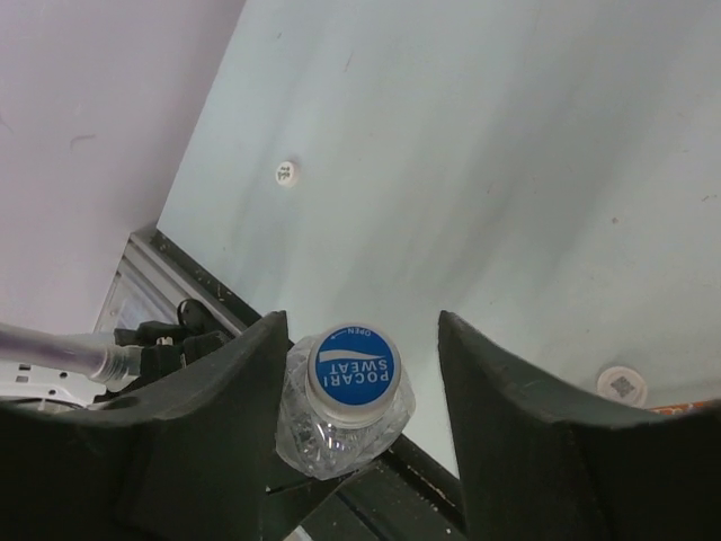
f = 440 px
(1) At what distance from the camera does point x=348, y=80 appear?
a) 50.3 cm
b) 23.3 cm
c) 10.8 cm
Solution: a)
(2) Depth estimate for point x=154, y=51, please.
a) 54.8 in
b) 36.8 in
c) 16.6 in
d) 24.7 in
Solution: d)
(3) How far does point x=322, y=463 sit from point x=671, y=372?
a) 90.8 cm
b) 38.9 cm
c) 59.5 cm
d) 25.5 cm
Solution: d)
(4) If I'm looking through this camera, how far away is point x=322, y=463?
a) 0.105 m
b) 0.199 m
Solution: b)
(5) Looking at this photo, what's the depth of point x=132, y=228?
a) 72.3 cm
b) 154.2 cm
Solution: a)
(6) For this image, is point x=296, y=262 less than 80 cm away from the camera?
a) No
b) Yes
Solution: b)
